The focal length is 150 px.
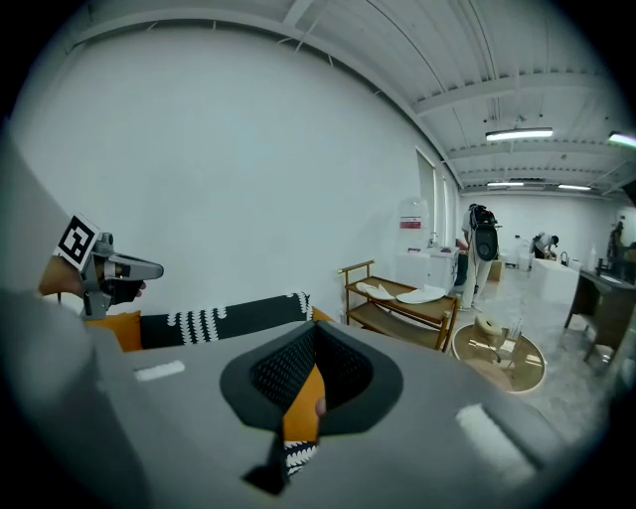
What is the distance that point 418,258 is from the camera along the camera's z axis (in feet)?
3.585

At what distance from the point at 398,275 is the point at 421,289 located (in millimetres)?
521

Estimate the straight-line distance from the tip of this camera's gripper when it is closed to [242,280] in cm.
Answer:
75.8

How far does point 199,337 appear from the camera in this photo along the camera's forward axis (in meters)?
0.552

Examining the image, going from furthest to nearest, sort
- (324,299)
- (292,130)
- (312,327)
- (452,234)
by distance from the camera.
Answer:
1. (452,234)
2. (324,299)
3. (292,130)
4. (312,327)

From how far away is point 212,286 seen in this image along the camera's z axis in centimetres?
65.9

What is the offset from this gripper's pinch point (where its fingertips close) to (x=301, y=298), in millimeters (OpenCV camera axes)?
(-92, 247, 780)

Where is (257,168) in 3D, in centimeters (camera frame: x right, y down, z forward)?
(-32.5, -43.9, 72.4)

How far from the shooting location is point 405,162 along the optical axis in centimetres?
155.5

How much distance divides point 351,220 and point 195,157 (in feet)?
3.467

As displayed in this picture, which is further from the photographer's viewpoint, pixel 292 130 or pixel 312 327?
pixel 292 130

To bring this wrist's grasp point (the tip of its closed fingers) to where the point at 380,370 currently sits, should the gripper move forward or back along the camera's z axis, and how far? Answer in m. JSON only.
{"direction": "back", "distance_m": 0.055}

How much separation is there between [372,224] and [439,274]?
3.927 feet

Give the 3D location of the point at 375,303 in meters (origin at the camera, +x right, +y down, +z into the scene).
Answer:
(0.471, 0.446, 1.150)

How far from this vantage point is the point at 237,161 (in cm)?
66.1

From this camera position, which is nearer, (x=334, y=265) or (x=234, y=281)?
(x=234, y=281)

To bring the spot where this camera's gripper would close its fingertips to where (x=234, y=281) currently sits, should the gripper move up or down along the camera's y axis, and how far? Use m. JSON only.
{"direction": "down", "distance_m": 0.117}

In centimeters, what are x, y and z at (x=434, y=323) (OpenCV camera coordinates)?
(49.8, 31.6, 50.6)

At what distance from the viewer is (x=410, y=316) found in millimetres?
886

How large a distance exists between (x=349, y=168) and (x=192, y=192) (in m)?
1.039

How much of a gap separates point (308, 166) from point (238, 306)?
0.923m

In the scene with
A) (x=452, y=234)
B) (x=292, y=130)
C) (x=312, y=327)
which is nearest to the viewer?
(x=312, y=327)

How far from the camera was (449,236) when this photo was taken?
10.307ft

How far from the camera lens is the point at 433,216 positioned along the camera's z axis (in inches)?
95.49

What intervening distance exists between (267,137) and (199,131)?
37.8cm

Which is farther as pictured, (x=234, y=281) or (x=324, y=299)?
(x=324, y=299)

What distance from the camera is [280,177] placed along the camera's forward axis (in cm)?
79.9
